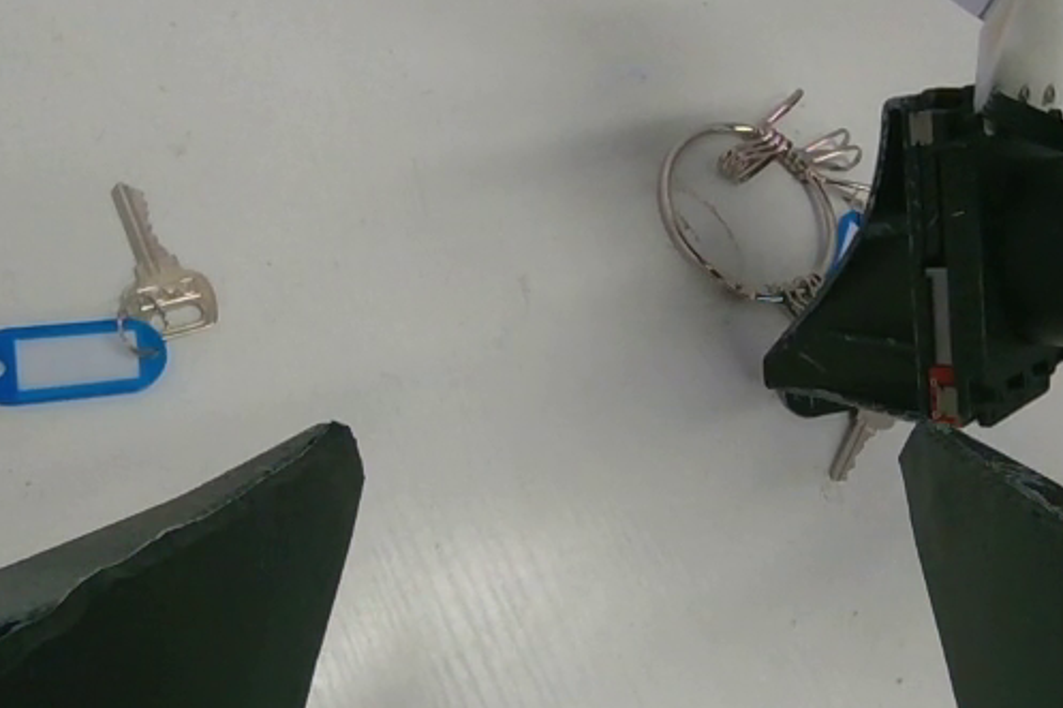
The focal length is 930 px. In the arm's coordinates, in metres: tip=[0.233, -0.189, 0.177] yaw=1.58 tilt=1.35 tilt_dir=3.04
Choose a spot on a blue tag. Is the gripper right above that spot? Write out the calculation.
Blue tag: at (7, 351)
Going straight down, the gripper lands at: (409, 599)
Gap right in the image ≈ -0.119 m
Gap up in the image ≈ 0.056 m
Image right, in the arm's axes = (cos(yaw), sin(yaw)) = (cos(1.58), sin(1.58)) = (-0.009, 1.000)
Image up, in the arm's axes = (-sin(yaw), cos(yaw)) = (-1.000, -0.009)
Move = gap right * image right + gap up * image up = -0.119 * (-0.009, 1.000) + 0.056 * (-1.000, -0.009) = (-0.055, -0.120) m
New position = tip + move = (0.233, -0.189) + (-0.055, -0.120) = (0.178, -0.309) m
Length of the move = sqrt((-0.055)^2 + (-0.120)^2) = 0.132 m
Lined up (within 0.02 m)? 0.132 >= 0.02, so no
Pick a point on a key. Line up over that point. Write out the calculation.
Key: at (170, 298)
Going straight down, the gripper lands at: (409, 599)
Gap right in the image ≈ -0.083 m
Gap up in the image ≈ 0.081 m
Image right, in the arm's axes = (cos(yaw), sin(yaw)) = (cos(1.58), sin(1.58)) = (-0.009, 1.000)
Image up, in the arm's axes = (-sin(yaw), cos(yaw)) = (-1.000, -0.009)
Move = gap right * image right + gap up * image up = -0.083 * (-0.009, 1.000) + 0.081 * (-1.000, -0.009) = (-0.080, -0.084) m
New position = tip + move = (0.233, -0.189) + (-0.080, -0.084) = (0.153, -0.273) m
Length of the move = sqrt((-0.080)^2 + (-0.084)^2) = 0.116 m
Lined up already (within 0.02 m)? 0.116 >= 0.02, so no
